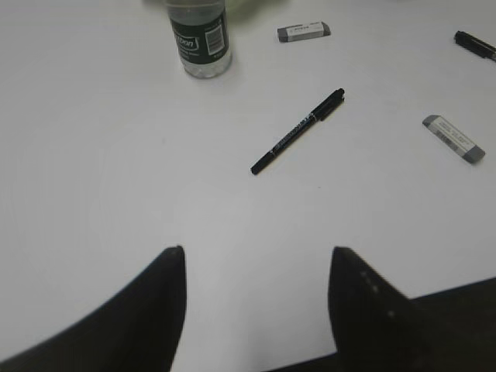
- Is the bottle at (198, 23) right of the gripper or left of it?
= left
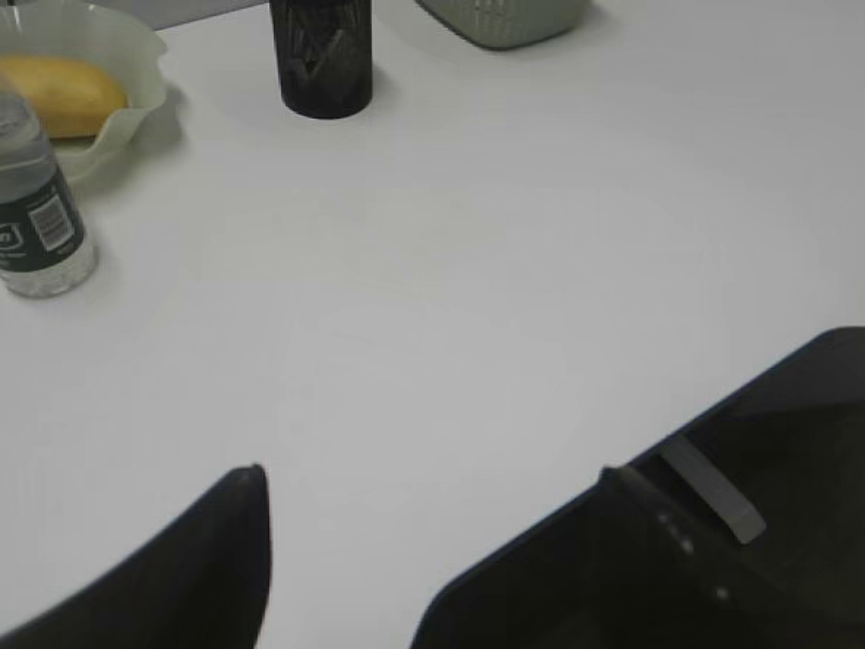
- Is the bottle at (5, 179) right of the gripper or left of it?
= left
